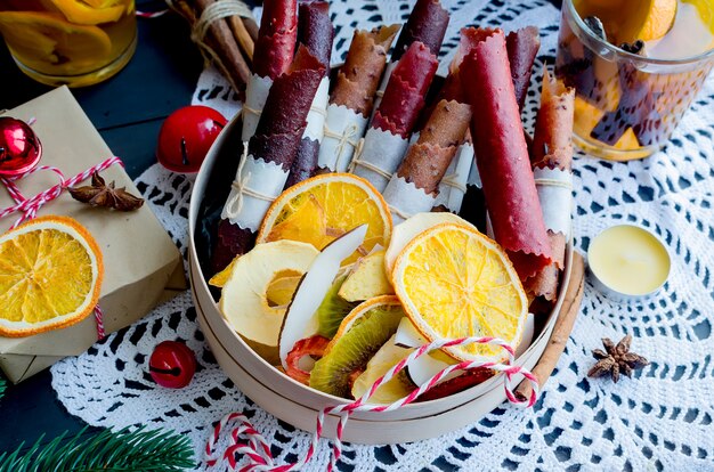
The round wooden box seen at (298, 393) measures 14.6 centimeters across.
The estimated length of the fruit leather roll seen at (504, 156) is 11.2 centimeters.
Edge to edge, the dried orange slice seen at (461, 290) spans 6.3 centimeters.
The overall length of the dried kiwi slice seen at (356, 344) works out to 5.1 centimeters.
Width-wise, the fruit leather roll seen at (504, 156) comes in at 2.3 centimeters.
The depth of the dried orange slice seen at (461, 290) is 54.2 centimeters.
